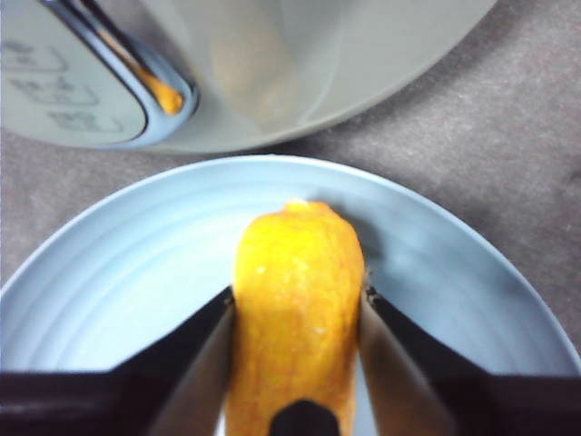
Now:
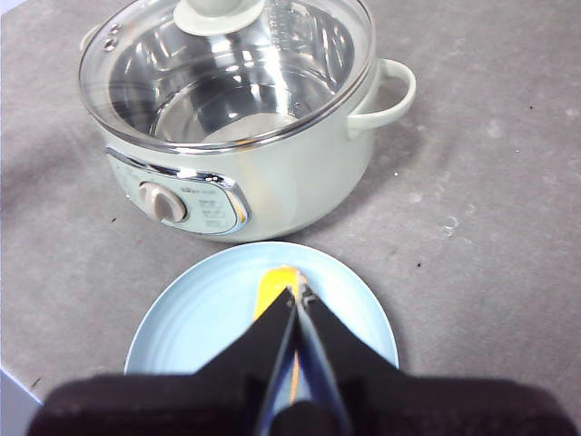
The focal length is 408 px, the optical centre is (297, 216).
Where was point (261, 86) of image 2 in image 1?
out of view
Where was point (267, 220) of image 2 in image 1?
[250, 105]
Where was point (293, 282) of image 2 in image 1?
[328, 274]
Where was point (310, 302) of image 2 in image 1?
on the gripper
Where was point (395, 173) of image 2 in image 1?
out of view
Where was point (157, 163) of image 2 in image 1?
out of view
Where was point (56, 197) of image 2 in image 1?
out of view
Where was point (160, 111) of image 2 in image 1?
out of view
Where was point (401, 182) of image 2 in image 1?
out of view
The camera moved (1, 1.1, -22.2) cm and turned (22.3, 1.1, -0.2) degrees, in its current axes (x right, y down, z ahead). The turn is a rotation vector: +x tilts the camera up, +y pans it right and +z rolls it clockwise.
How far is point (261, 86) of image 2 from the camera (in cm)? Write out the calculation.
In image 1: out of view, so can't triangulate
Depth by eye ≈ 44.8 cm
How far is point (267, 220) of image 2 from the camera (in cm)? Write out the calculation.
In image 1: (250, 105)
Lens distortion: small
With the camera's turn undone = (250, 105) rotated by (-22.3, -1.1, 0.2) degrees = (243, 266)
Parallax in y = 266 − 220 = 46 px
Pixels from centre = 266 − 216 = 50 px
Depth = (focal length × move down − pixels from centre × move ahead) ÷ parallax = (408 × 1.1 − 50 × (-22.2)) ÷ 46 = (448.8 − (-1110)) ÷ 46 = 1558.8 ÷ 46 = 33.9 cm
